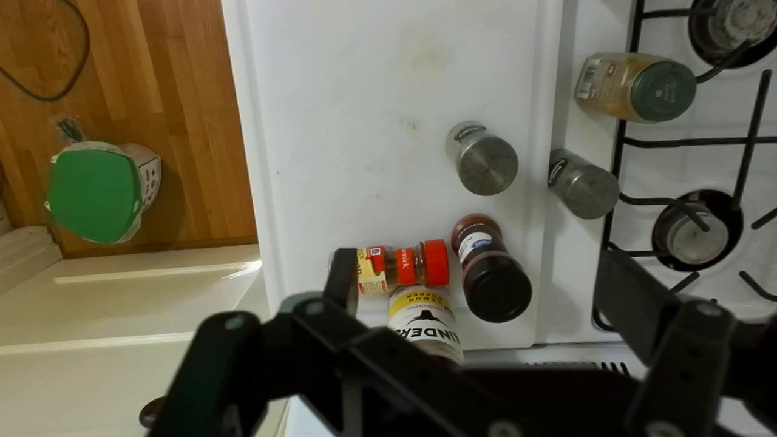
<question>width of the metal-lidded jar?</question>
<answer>Around 4.2 centimeters</answer>
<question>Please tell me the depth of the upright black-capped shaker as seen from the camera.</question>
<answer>Around 33.5 centimeters</answer>
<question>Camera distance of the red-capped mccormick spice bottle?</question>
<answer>Around 41.1 centimeters</answer>
